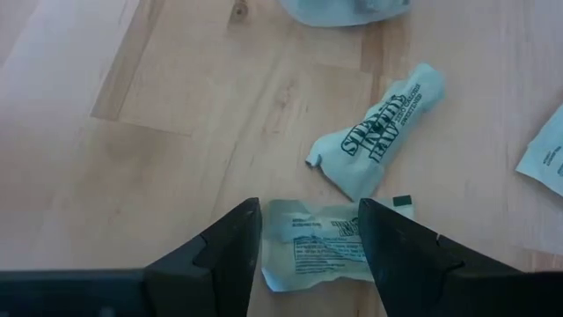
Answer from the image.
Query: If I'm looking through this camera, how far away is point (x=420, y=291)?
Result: About 6.6 centimeters
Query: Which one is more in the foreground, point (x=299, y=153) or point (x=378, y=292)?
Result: Point (x=378, y=292)
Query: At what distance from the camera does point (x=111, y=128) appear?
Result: About 10.8 centimeters
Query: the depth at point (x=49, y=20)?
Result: About 11.8 centimeters
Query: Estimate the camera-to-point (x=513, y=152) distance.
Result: About 11.5 centimeters
